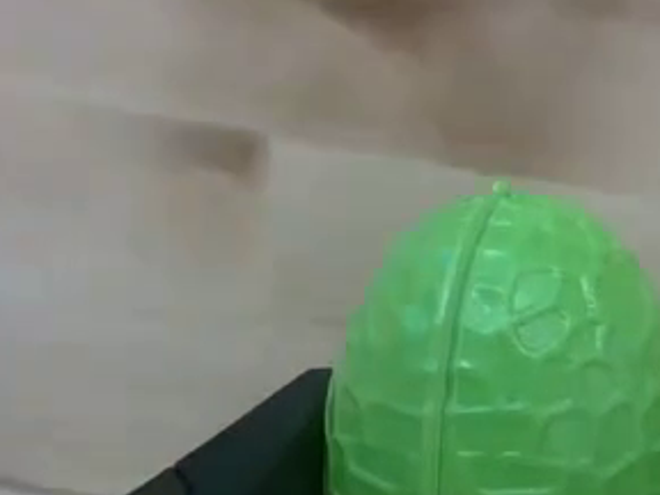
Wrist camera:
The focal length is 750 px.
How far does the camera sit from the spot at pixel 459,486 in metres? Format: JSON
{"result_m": 0.080}
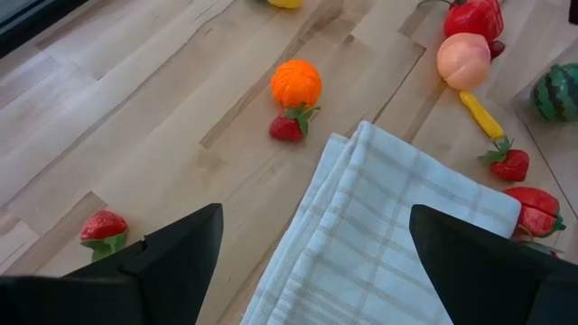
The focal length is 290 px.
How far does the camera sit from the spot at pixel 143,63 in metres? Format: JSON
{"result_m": 0.322}
